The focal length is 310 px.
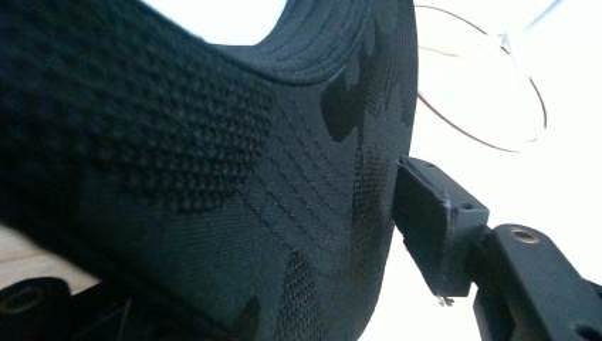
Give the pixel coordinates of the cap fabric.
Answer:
(213, 176)

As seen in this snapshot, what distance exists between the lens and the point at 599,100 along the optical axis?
0.260 metres

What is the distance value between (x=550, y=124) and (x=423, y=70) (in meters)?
0.103

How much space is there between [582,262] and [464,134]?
85 millimetres

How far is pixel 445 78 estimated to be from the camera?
0.191 meters

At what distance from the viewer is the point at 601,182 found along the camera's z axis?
7.71 inches

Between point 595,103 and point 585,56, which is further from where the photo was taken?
point 585,56

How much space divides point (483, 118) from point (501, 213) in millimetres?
63

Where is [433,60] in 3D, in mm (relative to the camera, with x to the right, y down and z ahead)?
(86, -70, 197)

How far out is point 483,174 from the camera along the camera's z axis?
159 millimetres

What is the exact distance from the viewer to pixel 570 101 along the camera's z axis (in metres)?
0.238

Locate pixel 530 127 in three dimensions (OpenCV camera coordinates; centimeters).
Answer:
(15.0, -2.8, 19.8)

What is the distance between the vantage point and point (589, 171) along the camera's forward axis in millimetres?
198

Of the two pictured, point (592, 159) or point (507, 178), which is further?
point (592, 159)

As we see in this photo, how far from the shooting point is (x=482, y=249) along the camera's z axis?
0.237ft

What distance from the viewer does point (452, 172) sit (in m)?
0.151

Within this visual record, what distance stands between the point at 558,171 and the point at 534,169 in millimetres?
22

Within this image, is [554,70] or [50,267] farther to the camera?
[554,70]
